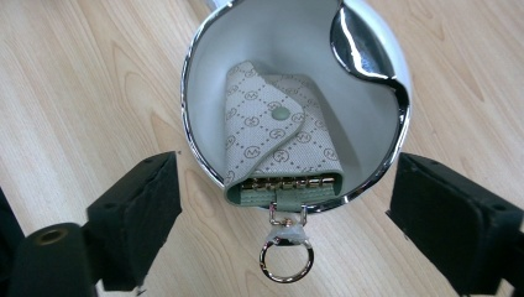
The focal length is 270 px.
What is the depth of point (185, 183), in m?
0.23
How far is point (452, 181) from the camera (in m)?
0.07
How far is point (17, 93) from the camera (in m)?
0.22
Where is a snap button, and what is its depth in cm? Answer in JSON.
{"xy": [281, 114], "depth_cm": 15.6}
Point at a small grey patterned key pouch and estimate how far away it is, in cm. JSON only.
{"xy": [284, 168], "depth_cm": 13.6}
